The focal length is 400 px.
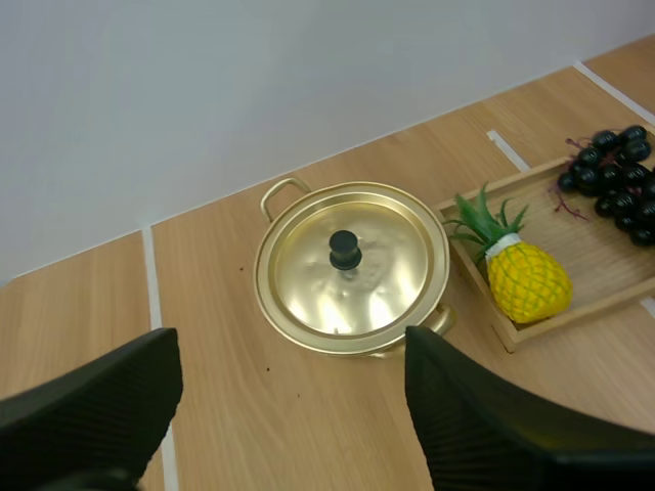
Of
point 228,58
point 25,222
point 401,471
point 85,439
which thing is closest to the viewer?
point 85,439

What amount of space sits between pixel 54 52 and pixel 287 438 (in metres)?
0.379

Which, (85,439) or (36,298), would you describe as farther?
(36,298)

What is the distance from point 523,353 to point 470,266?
0.089 meters

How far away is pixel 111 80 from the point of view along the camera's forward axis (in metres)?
0.357

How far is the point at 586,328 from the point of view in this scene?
349 millimetres

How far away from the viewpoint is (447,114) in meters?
0.528

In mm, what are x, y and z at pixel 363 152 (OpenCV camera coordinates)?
(38, -119, 516)

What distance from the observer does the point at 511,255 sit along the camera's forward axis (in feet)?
1.097

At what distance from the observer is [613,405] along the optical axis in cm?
31.3

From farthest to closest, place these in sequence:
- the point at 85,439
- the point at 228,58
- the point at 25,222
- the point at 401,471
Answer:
the point at 25,222
the point at 228,58
the point at 401,471
the point at 85,439

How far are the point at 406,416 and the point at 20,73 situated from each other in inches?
17.09

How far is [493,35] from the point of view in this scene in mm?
458

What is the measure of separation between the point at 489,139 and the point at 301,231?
27.8cm

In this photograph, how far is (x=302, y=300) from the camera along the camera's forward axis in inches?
13.17

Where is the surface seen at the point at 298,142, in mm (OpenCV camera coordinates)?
(-45, -125, 487)

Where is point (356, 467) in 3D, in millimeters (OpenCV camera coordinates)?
(18, 183, 322)

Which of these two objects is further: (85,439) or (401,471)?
(401,471)

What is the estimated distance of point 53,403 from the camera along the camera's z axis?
71 millimetres

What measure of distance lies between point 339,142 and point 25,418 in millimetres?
475

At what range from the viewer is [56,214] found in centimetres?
45.0

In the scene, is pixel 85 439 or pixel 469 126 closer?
pixel 85 439

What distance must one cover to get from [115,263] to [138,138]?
0.550 feet
